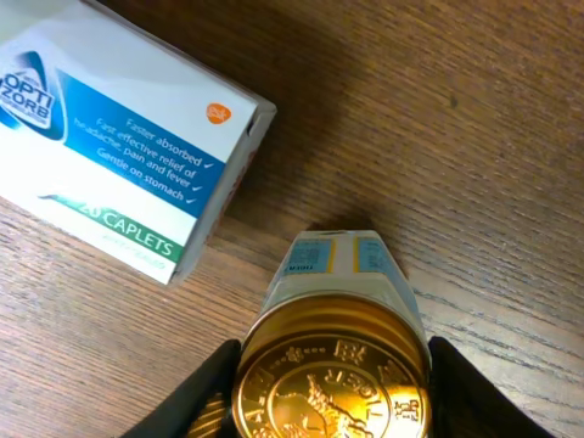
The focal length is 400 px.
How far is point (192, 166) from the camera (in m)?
0.085
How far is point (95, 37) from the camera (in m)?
0.078
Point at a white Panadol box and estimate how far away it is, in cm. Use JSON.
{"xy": [101, 129], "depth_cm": 8.3}
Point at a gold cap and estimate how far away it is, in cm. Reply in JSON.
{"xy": [331, 382], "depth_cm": 7.5}
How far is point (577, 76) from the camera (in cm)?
10.2
